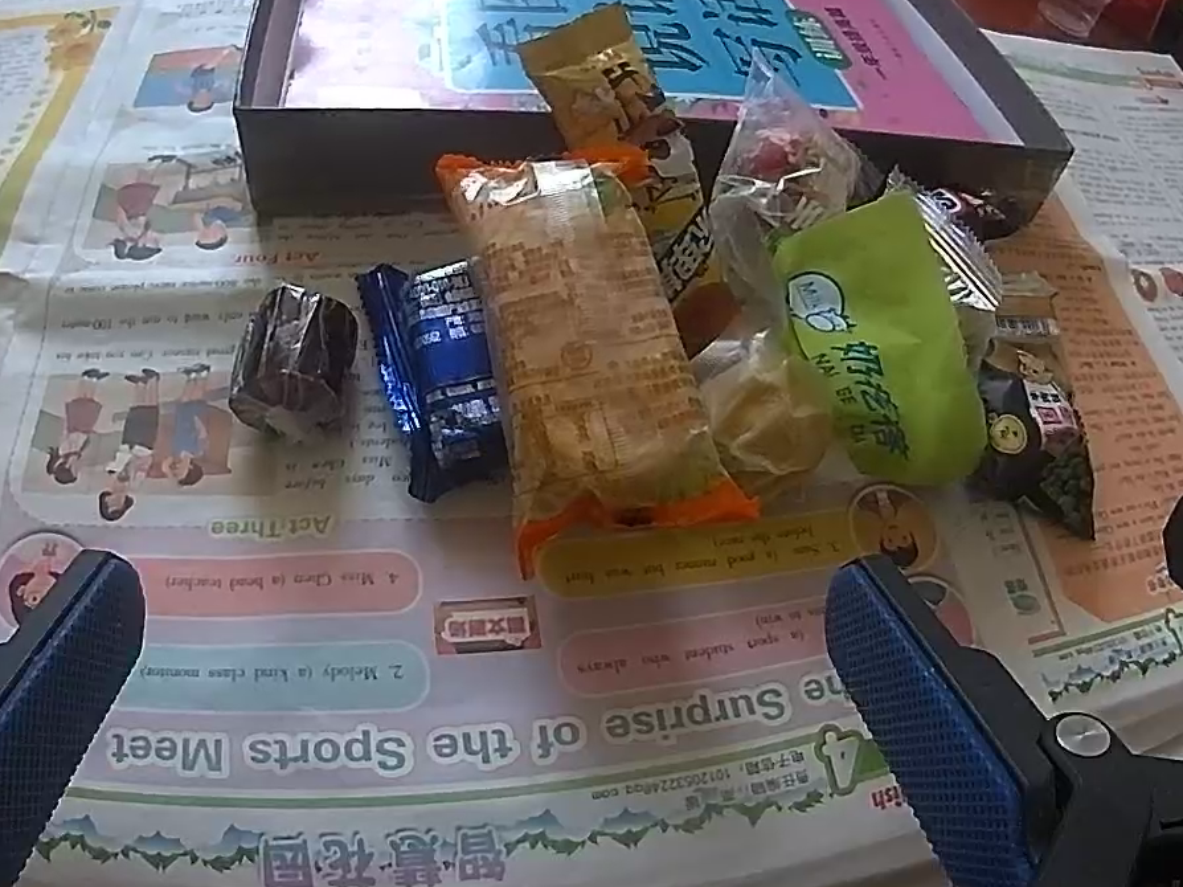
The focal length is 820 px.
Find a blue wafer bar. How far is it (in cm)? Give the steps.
Pixel: (443, 380)
Endpoints: (415, 272), (461, 484)
Span in the image = √((461 - 415)² + (484 - 272)²) = 217 px
Real span ≈ 5.4 cm
Depth = focal length · real span / span in the image = 820 · 5.4 / 217 = 20.4 cm
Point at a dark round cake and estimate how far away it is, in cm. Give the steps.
Pixel: (294, 360)
Endpoints: (276, 436), (313, 290)
Span in the image = √((313 - 276)² + (436 - 290)²) = 151 px
Real span ≈ 3.7 cm
Depth = focal length · real span / span in the image = 820 · 3.7 / 151 = 20.1 cm
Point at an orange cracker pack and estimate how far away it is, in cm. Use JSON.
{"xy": [589, 347], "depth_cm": 16.4}
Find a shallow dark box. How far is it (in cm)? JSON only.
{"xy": [283, 3], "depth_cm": 29.7}
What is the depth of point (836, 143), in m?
0.206
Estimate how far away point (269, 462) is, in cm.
19.5
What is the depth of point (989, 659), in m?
0.077
